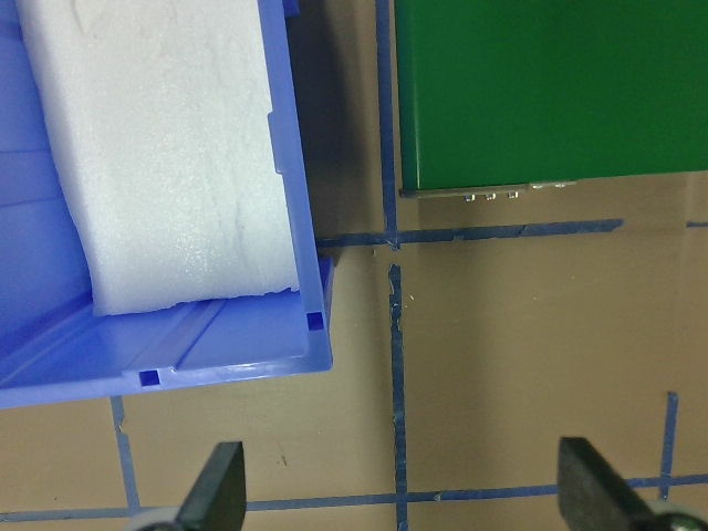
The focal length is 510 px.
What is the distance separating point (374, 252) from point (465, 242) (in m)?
0.07

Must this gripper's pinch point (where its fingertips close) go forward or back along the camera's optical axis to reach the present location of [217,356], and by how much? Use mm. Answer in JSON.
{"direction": "forward", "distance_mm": 133}

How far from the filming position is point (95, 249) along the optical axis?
370 millimetres

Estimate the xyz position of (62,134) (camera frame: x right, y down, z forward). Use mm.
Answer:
(-203, -92, 353)

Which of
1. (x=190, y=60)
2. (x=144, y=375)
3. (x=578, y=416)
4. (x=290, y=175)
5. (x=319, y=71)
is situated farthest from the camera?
(x=578, y=416)

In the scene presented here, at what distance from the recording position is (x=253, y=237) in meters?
0.37

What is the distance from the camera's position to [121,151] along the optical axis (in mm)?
357

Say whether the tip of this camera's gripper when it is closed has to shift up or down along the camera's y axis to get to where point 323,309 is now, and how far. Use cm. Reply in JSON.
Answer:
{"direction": "up", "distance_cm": 3.5}

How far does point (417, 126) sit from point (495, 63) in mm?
59

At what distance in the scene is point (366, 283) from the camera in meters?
0.41

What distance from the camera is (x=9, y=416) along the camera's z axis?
1.430 ft

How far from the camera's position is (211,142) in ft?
1.17

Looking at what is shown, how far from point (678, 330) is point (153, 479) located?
47.0 centimetres

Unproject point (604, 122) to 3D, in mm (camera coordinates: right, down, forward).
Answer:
(154, -90, 319)

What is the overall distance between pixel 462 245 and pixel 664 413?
23.8 cm

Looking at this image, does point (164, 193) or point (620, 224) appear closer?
point (164, 193)

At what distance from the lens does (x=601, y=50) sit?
0.31 m

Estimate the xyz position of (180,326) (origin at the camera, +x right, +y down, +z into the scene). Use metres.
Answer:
(-0.117, 0.040, 0.342)

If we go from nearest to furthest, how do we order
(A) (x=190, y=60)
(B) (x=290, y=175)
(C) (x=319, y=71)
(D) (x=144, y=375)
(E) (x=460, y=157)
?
(B) (x=290, y=175) < (D) (x=144, y=375) < (E) (x=460, y=157) < (A) (x=190, y=60) < (C) (x=319, y=71)

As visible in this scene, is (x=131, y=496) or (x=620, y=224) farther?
(x=131, y=496)

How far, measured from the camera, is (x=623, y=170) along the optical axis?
12.79 inches

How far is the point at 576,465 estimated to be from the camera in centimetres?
13.1

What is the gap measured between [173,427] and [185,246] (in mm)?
171

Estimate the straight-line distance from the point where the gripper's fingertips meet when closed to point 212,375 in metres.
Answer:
0.15

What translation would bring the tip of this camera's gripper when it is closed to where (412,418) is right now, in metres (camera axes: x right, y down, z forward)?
(0.035, 0.073, 0.283)

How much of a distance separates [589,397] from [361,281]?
0.22 metres

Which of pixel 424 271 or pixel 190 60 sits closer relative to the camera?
pixel 190 60
